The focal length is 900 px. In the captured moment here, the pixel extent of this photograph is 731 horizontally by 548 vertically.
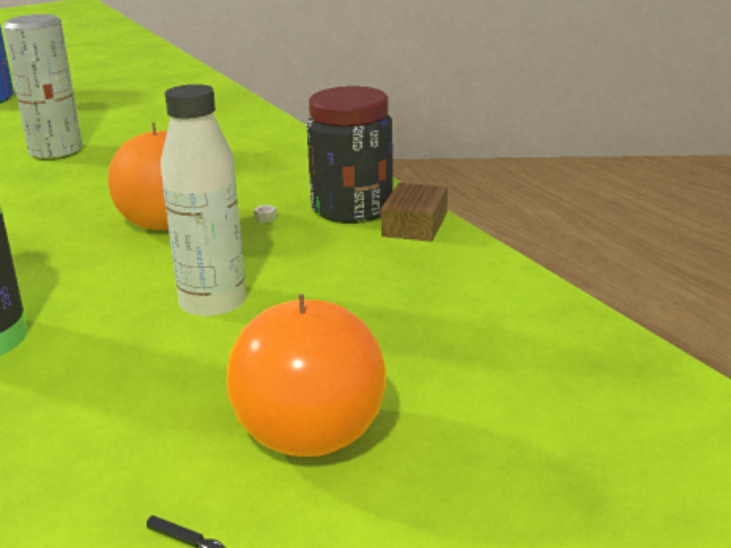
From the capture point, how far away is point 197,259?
57.6cm

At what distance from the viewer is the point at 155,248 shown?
2.265 ft

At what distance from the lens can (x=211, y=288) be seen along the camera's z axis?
587 mm

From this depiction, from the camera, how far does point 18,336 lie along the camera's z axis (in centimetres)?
56.7

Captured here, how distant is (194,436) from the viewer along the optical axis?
1.579 ft

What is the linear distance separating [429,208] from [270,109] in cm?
37.9

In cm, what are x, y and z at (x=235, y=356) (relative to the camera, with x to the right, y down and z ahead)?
(-6.4, 4.1, 44.5)

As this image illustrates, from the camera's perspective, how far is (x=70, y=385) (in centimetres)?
52.7

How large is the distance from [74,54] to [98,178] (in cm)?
53.0

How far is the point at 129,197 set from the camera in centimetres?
67.9

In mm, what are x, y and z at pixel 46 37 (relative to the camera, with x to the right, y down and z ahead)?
(-296, -220, 822)

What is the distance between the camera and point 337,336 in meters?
0.435

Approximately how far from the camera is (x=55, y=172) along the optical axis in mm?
845

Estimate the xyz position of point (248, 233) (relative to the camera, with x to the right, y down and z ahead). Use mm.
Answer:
(-92, -32, 709)
